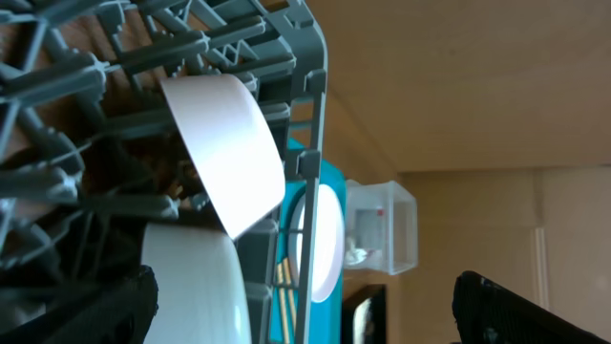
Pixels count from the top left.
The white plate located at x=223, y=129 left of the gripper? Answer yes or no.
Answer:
Yes
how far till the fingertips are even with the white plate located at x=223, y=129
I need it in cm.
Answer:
~9.4 centimeters
